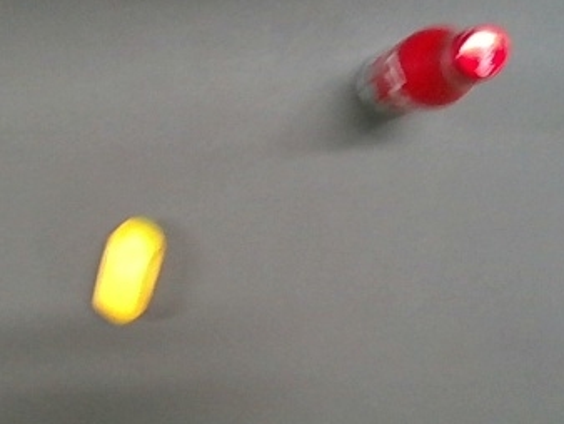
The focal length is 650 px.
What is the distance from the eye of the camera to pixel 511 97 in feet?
1.792

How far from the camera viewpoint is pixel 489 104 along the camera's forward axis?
54.5 centimetres

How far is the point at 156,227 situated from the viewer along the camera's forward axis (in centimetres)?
52.3

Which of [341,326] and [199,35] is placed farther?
[341,326]

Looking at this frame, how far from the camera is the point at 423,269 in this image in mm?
555

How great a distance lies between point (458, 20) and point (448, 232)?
170mm

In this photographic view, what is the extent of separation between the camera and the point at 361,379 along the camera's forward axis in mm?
560

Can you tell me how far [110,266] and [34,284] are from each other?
3.25 inches

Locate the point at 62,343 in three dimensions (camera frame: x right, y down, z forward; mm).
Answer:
(-186, 111, 524)

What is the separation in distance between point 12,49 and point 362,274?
0.338 m

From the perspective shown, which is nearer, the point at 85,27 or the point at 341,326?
the point at 85,27

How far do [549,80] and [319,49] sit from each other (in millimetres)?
189

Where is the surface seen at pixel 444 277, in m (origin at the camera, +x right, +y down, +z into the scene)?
(0.135, 0.056, 0.558)

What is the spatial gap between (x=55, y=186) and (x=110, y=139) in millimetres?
59

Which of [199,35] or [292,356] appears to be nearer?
[199,35]

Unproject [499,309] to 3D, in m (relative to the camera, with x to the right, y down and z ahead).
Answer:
(0.184, 0.084, 0.568)

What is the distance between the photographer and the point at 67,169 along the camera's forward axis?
0.509 metres

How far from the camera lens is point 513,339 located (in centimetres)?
57.3

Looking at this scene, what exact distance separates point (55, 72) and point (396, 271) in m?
0.323

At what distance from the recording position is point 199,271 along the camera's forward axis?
532 mm

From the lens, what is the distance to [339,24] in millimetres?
522
